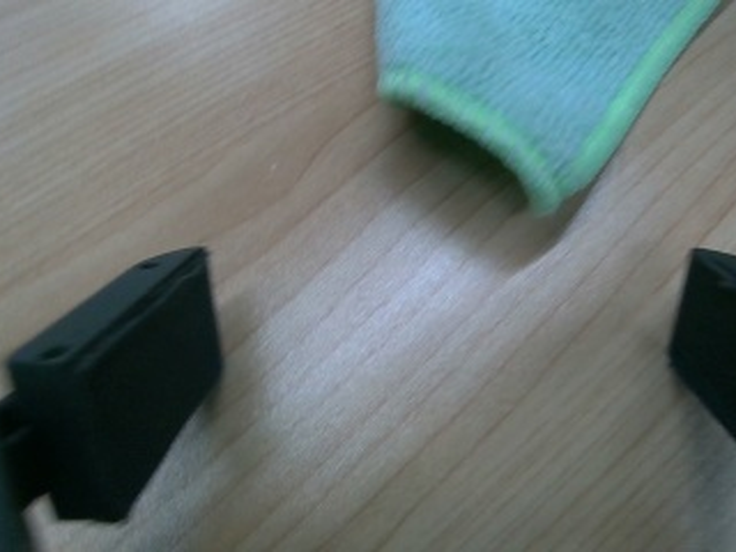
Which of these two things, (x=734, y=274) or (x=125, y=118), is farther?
(x=125, y=118)

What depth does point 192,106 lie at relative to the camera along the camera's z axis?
124mm

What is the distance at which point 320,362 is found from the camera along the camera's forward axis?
0.322 ft

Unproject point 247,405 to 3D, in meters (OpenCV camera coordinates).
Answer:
(-0.022, 0.025, 0.096)

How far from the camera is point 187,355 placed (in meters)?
0.080

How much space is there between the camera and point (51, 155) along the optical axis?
4.77 inches

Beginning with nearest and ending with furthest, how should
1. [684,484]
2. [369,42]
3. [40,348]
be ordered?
[40,348] → [684,484] → [369,42]

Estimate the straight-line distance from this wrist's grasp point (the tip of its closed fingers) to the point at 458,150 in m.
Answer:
0.036

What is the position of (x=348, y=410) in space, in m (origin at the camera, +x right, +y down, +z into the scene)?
(-0.003, 0.025, 0.094)

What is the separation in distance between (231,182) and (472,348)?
6.5cm

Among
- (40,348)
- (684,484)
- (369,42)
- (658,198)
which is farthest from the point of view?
(369,42)

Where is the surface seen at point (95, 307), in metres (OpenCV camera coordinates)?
(-0.036, 0.004, 0.070)

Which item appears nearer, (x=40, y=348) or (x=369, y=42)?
(x=40, y=348)

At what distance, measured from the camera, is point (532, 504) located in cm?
8.6

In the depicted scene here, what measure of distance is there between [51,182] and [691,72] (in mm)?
156

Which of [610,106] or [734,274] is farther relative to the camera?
[610,106]

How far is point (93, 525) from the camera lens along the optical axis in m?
0.084

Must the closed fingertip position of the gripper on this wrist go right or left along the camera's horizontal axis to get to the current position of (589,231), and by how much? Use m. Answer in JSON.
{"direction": "right", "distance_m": 0.028}

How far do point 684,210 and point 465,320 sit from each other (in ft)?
0.184

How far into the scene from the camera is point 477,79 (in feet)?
0.341

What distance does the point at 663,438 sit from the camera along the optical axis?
88mm

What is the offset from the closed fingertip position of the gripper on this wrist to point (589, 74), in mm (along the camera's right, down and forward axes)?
(33, -55, 4)

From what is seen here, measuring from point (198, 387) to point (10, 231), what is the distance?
0.063 metres

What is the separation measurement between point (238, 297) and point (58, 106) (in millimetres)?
70

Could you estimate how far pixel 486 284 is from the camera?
102 mm

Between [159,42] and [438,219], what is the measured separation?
87mm

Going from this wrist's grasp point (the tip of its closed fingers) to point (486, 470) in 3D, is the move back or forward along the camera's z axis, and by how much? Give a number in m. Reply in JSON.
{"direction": "back", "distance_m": 0.023}
